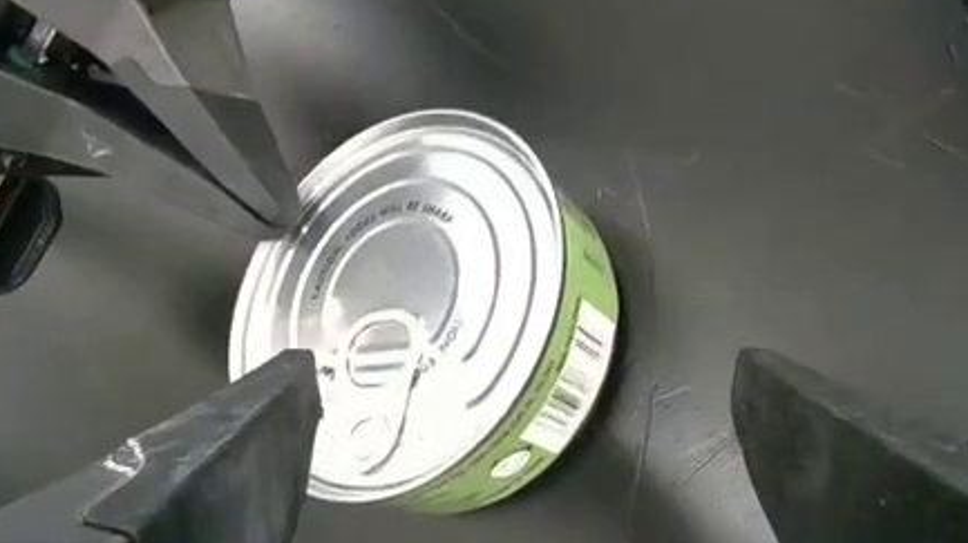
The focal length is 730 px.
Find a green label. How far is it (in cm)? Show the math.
Location: (513, 456)
Opposite edges: (464, 510), (605, 251)
Span in pixels = sqrt((605 - 464)^2 + (510 - 251)^2) = 295 px
True span ≈ 6.1 cm
Distance = focal length * true span / span in pixels = 730 * 6.1 / 295 = 15.1 cm
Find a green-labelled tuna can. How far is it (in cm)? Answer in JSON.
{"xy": [434, 278], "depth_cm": 14.6}
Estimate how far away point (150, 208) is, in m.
0.273
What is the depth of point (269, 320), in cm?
16.4
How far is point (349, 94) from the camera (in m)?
0.233
